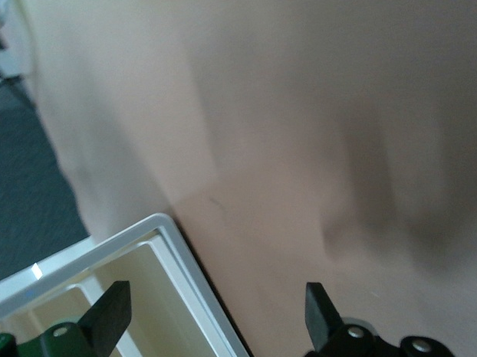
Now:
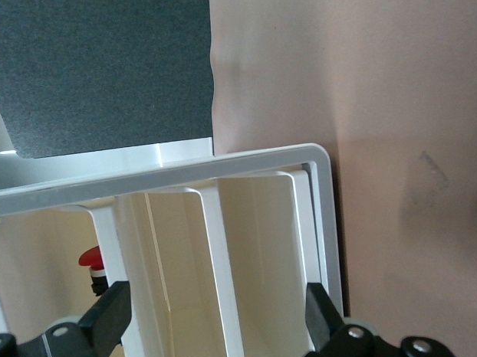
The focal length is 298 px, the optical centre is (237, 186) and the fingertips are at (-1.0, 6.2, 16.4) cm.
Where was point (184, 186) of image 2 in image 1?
[66, 285]
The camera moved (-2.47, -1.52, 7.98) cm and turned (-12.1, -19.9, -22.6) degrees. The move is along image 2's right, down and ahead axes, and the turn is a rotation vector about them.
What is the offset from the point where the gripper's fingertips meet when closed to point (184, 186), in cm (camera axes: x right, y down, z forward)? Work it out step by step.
Match in image 1: (66, 285)
Lens distortion: small
Corrected for the turn = (66, 285) rotated by (12.1, 19.9, 22.6) degrees = (176, 169)
Shift in y = 169 − 186 = -17 px
Pixels from centre = 169 − 186 = -17 px
Depth = (focal length × move down − pixels from centre × move ahead) ÷ shift = (298 × (-1.52) − (-17) × 7.98) ÷ (-17) = (-452.96 − (-135.66)) ÷ (-17) = -317.3 ÷ (-17) = 18.7 cm
Right of the camera = (x − centre x) × depth ÷ focal length = (184 − 237) × 18.7 ÷ 298 = -3.3 cm
Down from the camera = (y − centre y) × depth ÷ focal length = (186 − 186) × 18.7 ÷ 298 = 0.0 cm
From the fingertips = (right, down, depth) − fingertips = (-3.3, 0.0, 18.7) − (-1.0, 6.2, 16.4) = (-2.3, -6.2, 2.3) cm
Is that point where the fingertips would close? no
